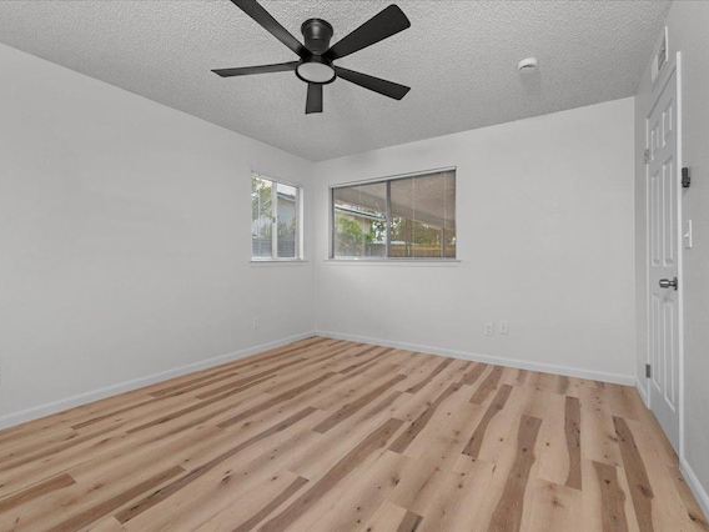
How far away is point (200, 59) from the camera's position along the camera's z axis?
2.49 m

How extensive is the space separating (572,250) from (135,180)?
157 inches

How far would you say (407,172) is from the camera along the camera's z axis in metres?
4.27

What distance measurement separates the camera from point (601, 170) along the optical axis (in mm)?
3184

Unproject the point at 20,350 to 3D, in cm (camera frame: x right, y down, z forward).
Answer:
(-229, 58, 236)

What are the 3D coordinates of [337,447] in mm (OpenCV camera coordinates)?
(-100, 1058, 2030)

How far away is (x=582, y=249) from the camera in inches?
129

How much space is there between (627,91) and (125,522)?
439 centimetres

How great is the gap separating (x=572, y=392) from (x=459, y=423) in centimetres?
123

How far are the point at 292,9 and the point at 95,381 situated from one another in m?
3.01

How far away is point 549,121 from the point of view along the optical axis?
341cm

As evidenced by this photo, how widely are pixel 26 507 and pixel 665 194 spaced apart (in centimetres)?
375

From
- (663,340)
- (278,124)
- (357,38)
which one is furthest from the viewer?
(278,124)

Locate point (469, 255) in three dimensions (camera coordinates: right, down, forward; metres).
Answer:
(1.26, -0.12, 3.83)

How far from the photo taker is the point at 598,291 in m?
3.20

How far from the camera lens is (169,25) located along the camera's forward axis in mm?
2134

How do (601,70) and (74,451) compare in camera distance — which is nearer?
(74,451)

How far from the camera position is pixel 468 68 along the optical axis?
2615 mm

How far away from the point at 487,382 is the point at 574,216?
1.75 metres

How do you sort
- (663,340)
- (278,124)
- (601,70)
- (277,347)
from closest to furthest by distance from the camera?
(663,340)
(601,70)
(278,124)
(277,347)

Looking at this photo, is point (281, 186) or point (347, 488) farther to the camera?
point (281, 186)

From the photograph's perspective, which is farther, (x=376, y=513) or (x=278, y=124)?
(x=278, y=124)

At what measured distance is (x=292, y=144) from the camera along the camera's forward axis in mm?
4273
